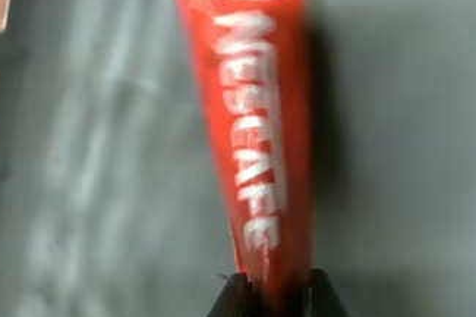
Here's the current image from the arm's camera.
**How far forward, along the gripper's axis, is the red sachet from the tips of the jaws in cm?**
About 2.0 cm.

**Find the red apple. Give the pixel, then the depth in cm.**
No red apple in view.

